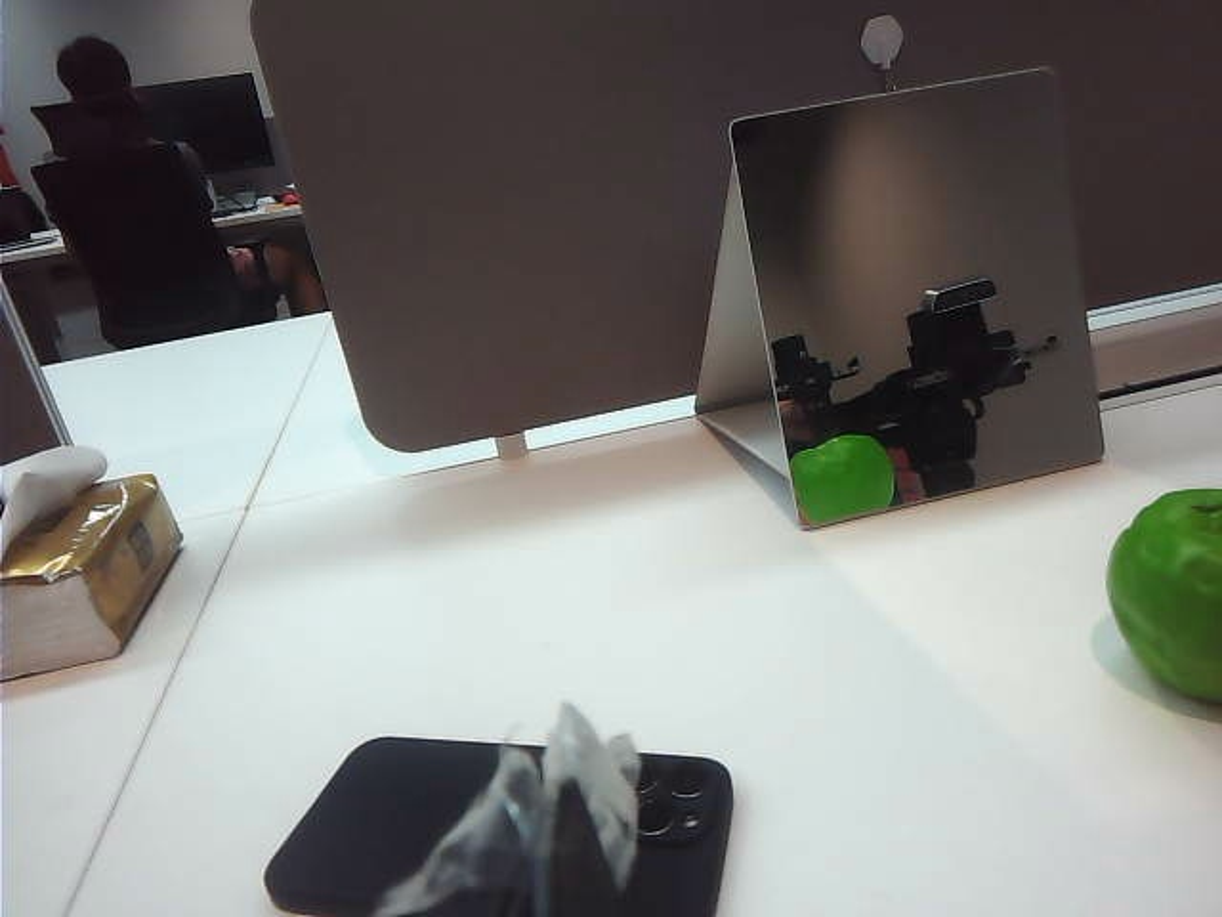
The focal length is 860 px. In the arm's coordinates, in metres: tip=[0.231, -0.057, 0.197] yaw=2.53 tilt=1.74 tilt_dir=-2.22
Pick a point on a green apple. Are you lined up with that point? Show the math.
Green apple: at (1169, 591)
Going straight down, the gripper lands: below the picture
Error right in the picture: about 0.187 m
Error up in the picture: about 0.207 m
Picture right, in the arm's axes = (cos(yaw), sin(yaw)) = (cos(2.53), sin(2.53)) = (-0.819, 0.574)
Picture up, in the arm's axes = (-sin(yaw), cos(yaw)) = (-0.574, -0.819)
Move = error right * picture right + error up * picture up = 0.187 * (-0.819, 0.574) + 0.207 * (-0.574, -0.819) = (-0.272, -0.062) m
Goal = tip + move = (0.231, -0.057) + (-0.272, -0.062) = (-0.041, -0.119) m
Distance to move = sqrt((-0.272)^2 + (-0.062)^2) = 0.279 m
Lined up (within 0.02 m)? 0.279 >= 0.02, so no
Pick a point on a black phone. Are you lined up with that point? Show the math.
Black phone: at (390, 812)
Going straight down, the gripper lands: below the picture
Error right in the picture: about -0.110 m
Error up in the picture: about 0.193 m
Picture right, in the arm's axes = (cos(yaw), sin(yaw)) = (cos(2.53), sin(2.53)) = (-0.819, 0.574)
Picture up, in the arm's axes = (-sin(yaw), cos(yaw)) = (-0.574, -0.819)
Move = error right * picture right + error up * picture up = -0.110 * (-0.819, 0.574) + 0.193 * (-0.574, -0.819) = (-0.021, -0.221) m
Goal = tip + move = (0.231, -0.057) + (-0.021, -0.221) = (0.210, -0.278) m
Distance to move = sqrt((-0.021)^2 + (-0.221)^2) = 0.222 m
Lined up (within 0.02 m)? 0.222 >= 0.02, so no
